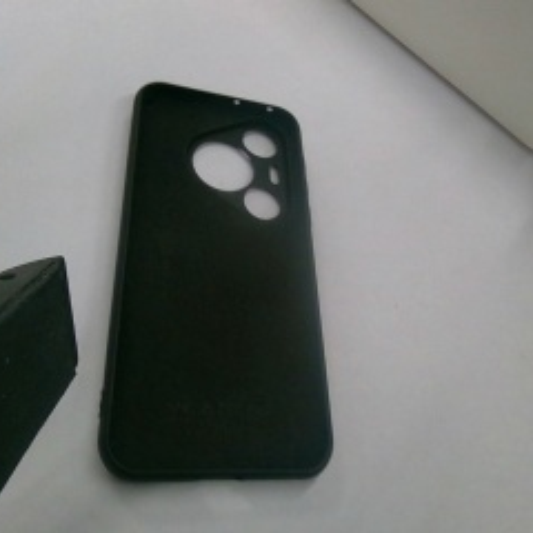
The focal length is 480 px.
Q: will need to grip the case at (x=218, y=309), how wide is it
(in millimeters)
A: The case at (x=218, y=309): about 81 mm.
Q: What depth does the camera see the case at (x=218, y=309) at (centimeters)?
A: Around 18.4 cm.
